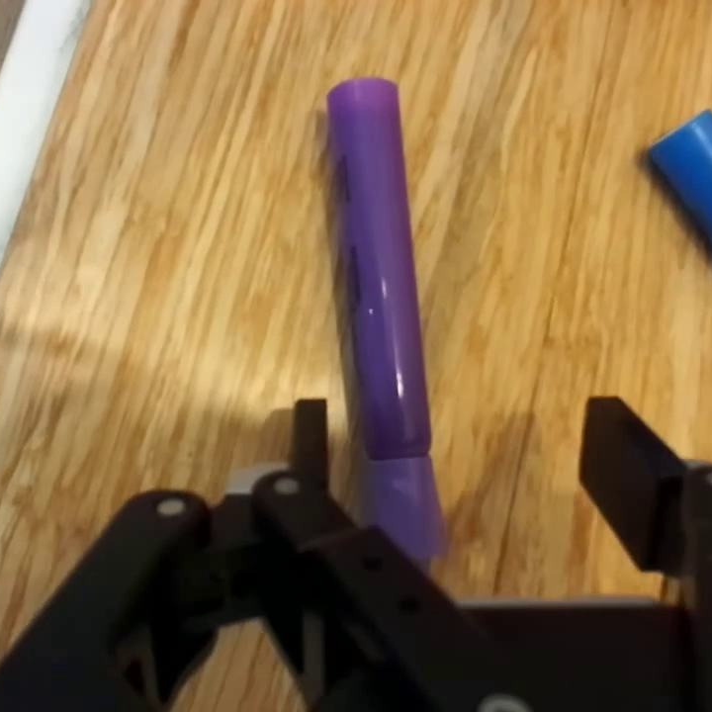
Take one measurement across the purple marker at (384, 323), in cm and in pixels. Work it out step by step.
Actual size ~ 1.8 cm
Edge pixels: (347, 328), (419, 320)
Size in the image = sqrt((419 - 347)**2 + (328 - 320)**2) = 72 px
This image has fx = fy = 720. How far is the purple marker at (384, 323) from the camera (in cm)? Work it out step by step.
Distance from the camera = focal length * actual size / size in the image = 720 * 1.8 / 72 = 18.0 cm
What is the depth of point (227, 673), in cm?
17.2
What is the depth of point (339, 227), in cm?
18.8
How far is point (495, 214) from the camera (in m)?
0.20
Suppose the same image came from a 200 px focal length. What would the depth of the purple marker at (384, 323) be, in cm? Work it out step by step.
Distance from the camera = focal length * actual size / size in the image = 200 * 1.8 / 72 = 5.0 cm
